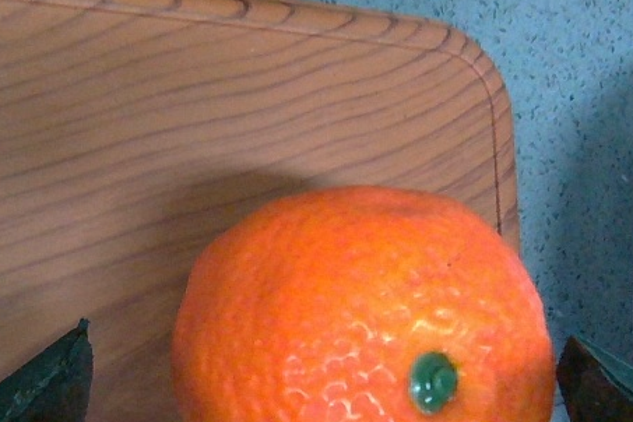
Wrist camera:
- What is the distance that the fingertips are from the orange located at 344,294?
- 2.1 cm
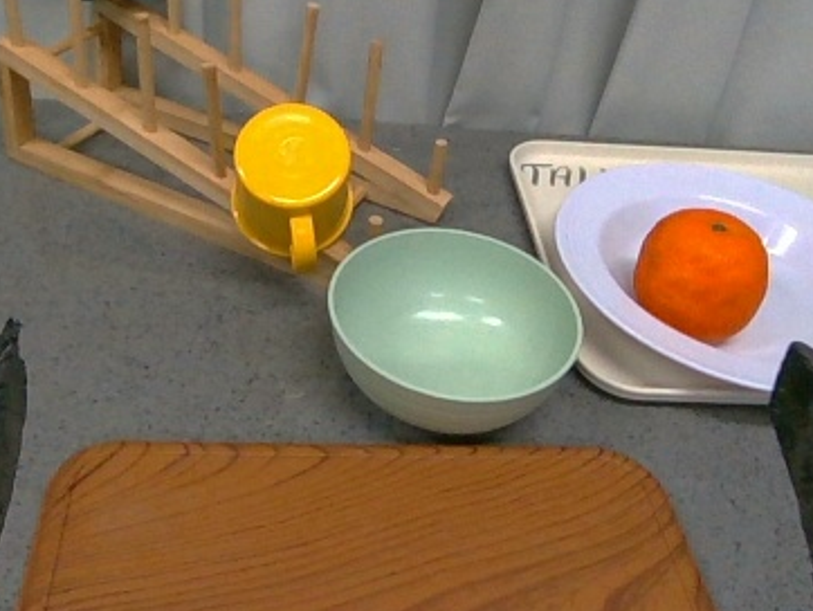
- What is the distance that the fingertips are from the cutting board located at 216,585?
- 32.7 cm
